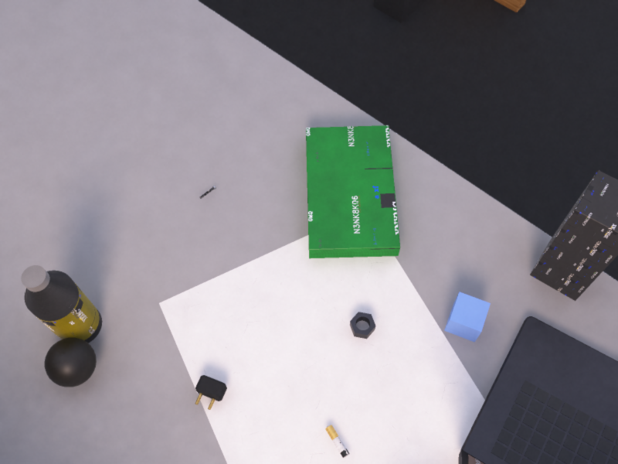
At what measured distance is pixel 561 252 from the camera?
0.895m

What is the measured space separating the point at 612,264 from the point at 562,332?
120.2cm

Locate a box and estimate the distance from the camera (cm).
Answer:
(582, 240), 84.7 cm

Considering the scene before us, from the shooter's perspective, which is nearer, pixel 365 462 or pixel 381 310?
pixel 365 462

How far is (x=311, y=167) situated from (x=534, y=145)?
140.4 centimetres

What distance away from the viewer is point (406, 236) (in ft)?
3.348

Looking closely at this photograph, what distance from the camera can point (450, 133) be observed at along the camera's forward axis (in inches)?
88.27

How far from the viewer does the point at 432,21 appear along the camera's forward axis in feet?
8.134

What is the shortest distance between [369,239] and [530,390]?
1.002 feet

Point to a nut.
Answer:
[362,318]

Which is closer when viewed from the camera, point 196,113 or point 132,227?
point 132,227

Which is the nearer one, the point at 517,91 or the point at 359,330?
the point at 359,330

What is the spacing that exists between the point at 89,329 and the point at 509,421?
586 millimetres

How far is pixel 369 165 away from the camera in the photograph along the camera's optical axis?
104.4 cm

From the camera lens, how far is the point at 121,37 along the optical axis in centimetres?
121.9

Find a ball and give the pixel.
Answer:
[70, 362]

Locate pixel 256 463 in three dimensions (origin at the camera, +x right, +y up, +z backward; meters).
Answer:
(-0.069, -0.304, -0.869)

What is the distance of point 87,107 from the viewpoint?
45.09 inches

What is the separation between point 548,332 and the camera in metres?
0.932

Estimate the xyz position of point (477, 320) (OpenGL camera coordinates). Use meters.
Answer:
(0.231, -0.122, -0.908)
